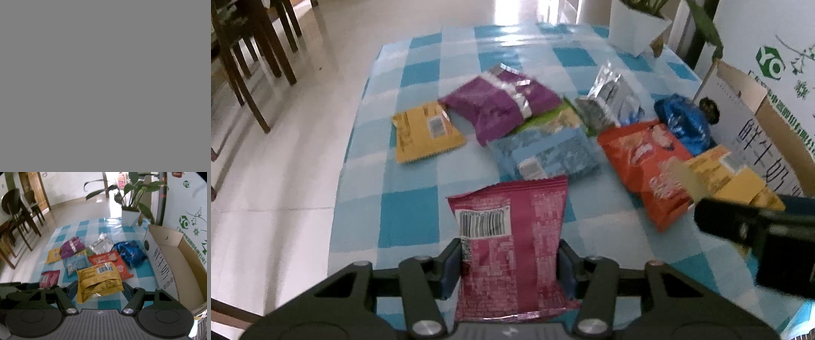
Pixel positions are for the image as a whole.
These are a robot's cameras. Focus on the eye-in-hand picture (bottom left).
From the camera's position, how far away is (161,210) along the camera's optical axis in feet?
1.454

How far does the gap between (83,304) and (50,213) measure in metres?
2.535

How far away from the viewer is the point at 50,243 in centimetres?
44.0

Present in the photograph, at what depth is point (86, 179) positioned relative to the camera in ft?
5.877

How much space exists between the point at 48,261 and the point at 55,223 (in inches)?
53.82

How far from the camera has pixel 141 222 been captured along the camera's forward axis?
42.6cm

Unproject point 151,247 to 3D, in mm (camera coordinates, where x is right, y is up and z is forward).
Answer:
(153, 38, 255)

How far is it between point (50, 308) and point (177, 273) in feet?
1.111

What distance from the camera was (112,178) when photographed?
2.029 m

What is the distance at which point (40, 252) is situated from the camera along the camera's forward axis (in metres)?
0.906

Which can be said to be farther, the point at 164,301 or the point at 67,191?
the point at 67,191

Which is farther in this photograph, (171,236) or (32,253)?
(32,253)

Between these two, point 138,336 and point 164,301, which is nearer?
point 138,336

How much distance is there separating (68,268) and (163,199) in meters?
0.608

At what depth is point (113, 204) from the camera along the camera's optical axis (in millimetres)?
1725

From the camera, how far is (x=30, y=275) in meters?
0.710

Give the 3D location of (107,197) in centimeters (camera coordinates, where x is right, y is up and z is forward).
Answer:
(18.6, 171.2, 217.3)
